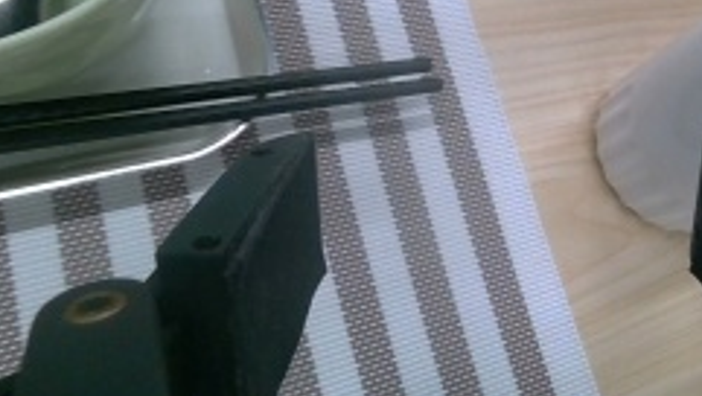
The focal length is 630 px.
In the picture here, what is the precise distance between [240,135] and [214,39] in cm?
3.1

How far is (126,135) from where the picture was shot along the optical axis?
0.616ft

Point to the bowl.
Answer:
[48, 7]

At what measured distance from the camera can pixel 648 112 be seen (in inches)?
7.09

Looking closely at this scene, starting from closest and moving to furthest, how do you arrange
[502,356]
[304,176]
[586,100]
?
[304,176] < [502,356] < [586,100]

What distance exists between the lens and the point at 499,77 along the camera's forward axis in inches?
8.54

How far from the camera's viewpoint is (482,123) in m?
0.21

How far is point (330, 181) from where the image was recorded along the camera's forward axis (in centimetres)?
19.8

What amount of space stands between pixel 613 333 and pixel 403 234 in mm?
78

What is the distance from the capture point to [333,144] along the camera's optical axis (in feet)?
0.66

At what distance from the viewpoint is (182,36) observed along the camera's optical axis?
197 mm

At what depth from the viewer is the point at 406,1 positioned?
21.7 centimetres

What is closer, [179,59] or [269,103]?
[269,103]

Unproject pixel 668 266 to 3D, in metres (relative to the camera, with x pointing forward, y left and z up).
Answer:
(0.212, -0.112, -0.025)

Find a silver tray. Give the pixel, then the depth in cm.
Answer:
[48,181], 18.4 cm

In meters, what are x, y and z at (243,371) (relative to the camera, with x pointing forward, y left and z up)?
(0.074, 0.011, -0.019)

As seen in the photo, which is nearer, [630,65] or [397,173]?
[397,173]

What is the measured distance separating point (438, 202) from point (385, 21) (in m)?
0.07
